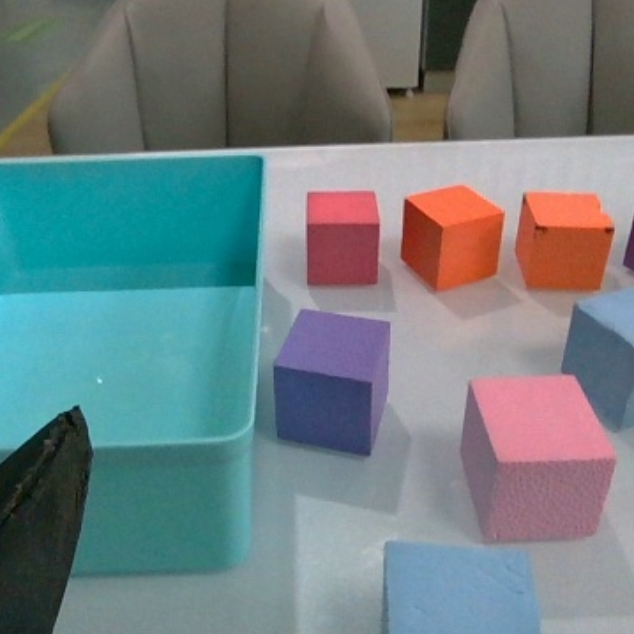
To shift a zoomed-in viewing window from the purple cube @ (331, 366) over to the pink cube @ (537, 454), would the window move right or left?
right
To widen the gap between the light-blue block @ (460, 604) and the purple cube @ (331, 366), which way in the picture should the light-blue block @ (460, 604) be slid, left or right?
right
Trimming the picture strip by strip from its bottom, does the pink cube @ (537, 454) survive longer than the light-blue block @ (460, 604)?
yes
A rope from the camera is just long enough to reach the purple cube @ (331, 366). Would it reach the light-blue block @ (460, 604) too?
yes
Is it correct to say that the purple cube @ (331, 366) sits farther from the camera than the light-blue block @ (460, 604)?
yes
